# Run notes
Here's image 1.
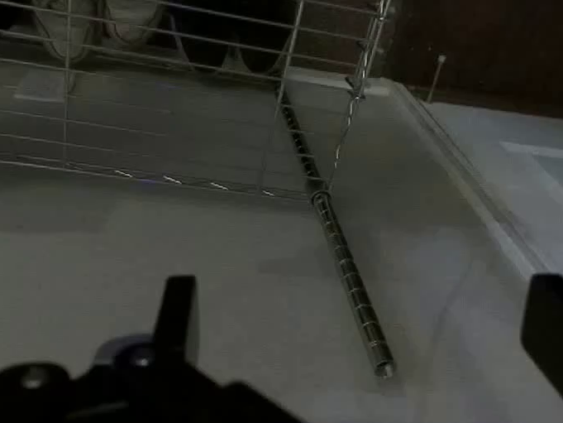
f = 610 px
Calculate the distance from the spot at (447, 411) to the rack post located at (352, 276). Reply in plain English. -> My estimate is 6.5 in.
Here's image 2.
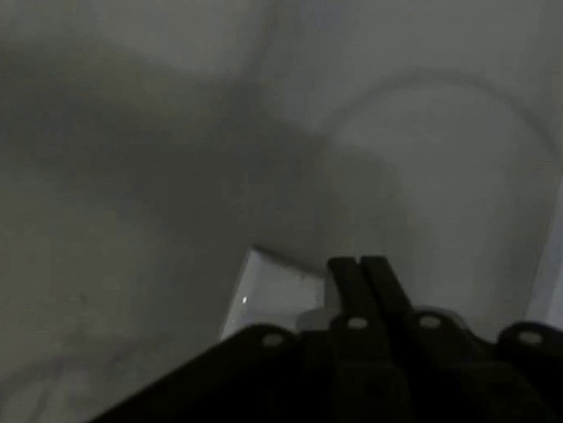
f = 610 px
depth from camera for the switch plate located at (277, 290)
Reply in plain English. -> That's 8.7 in.
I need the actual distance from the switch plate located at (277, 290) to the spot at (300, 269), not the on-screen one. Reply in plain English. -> That's roughly 0.5 in.
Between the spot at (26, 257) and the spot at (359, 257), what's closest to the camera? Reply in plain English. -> The spot at (26, 257), I think.
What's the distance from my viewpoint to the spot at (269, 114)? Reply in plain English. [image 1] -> It's roughly 42.5 in from the lens.
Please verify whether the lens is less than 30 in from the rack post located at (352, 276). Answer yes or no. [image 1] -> Yes
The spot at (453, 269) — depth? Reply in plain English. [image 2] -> 10.5 in or so.
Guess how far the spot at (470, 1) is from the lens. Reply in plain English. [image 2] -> The depth is 10.9 in.
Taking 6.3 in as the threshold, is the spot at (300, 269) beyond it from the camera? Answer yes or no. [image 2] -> Yes
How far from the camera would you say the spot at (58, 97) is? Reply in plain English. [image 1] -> 38.3 in, roughly.
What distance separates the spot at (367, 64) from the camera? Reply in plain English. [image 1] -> Depth: 28.9 in.
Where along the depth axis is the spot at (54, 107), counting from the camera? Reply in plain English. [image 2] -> Roughly 7.6 in from the viewpoint.
